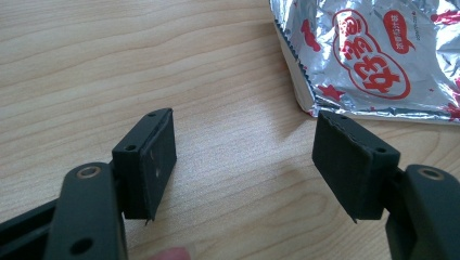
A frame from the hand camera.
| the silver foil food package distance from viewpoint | 6.0 inches |
